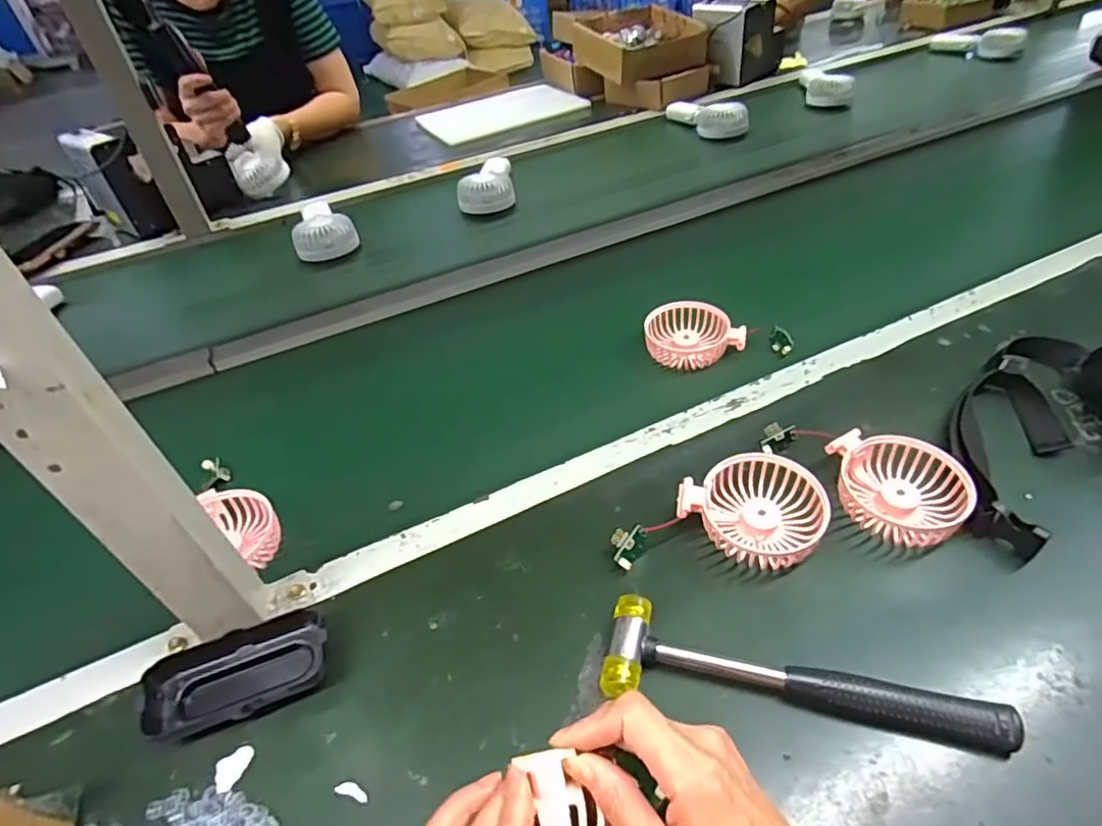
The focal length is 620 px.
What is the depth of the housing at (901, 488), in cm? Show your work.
Edges: (825, 450), (977, 501)
Real size across the view ≈ 12.3 cm
Size in the image = sqrt((977 - 825)^2 + (501 - 450)^2) = 160 px
Depth = focal length * real size / size in the image = 620 * 12.3 / 160 = 47.7 cm
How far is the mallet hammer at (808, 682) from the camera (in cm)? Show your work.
Edges: (603, 659), (1023, 722)
Real size across the view ≈ 26.2 cm
Size in the image = sqrt((1023 - 603)^2 + (722 - 659)^2) = 425 px
Depth = focal length * real size / size in the image = 620 * 26.2 / 425 = 38.2 cm
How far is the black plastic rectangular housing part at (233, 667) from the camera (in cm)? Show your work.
Edges: (142, 709), (325, 645)
Real size across the view ≈ 12.7 cm
Size in the image = sqrt((325 - 142)^2 + (709 - 645)^2) = 194 px
Depth = focal length * real size / size in the image = 620 * 12.7 / 194 = 40.6 cm
